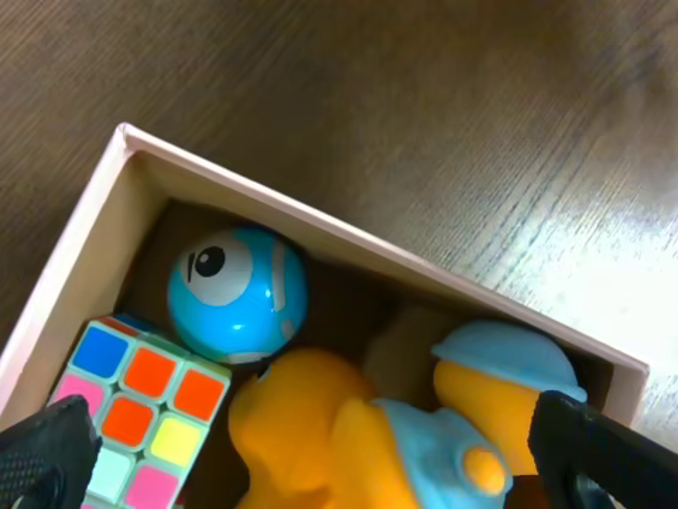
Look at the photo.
In this image, would the block at x=129, y=416 be right or left of the orange toy at x=290, y=400?
[1] left [2] right
[1] left
Toward the colour-tiled puzzle cube at x=151, y=388: must the orange toy at x=290, y=400 shift left or right in the frame?
[1] left [2] right
[1] left
Which side is the block at x=129, y=416 on compared to the blue toy at x=236, y=280 in the image, right or left?
[1] right [2] left
[2] left
Is the block at x=129, y=416 over 4 cm across?
[1] Yes [2] No
[2] No
Does the blue toy at x=236, y=280 come in wider than 3 cm?
[1] Yes [2] No
[1] Yes
